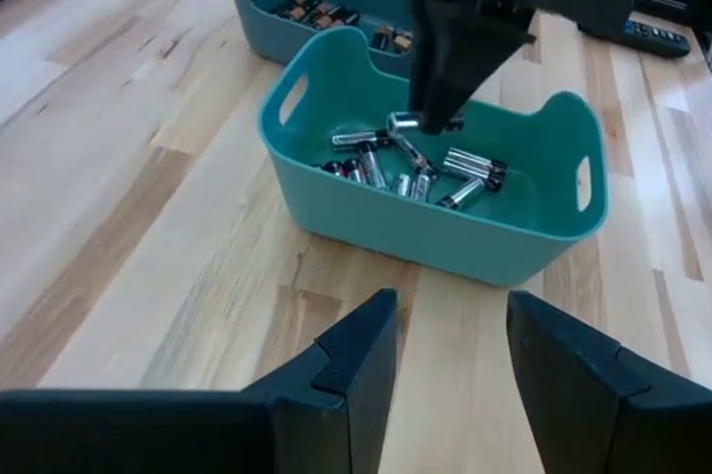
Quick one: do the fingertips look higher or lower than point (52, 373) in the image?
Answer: higher
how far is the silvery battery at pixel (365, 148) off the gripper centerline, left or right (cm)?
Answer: 4.9 centimetres to the left
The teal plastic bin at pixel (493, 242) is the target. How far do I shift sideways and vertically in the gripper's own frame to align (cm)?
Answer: 3.4 centimetres to the right / 3.0 centimetres down
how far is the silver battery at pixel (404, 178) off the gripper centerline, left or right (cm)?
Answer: 1.9 centimetres to the left
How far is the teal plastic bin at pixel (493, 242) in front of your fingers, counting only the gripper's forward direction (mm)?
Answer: 134 millimetres
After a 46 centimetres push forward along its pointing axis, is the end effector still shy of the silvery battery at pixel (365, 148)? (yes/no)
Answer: no
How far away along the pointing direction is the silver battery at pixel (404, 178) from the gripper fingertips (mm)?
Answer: 220 millimetres
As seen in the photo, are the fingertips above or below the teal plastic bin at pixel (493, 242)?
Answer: below
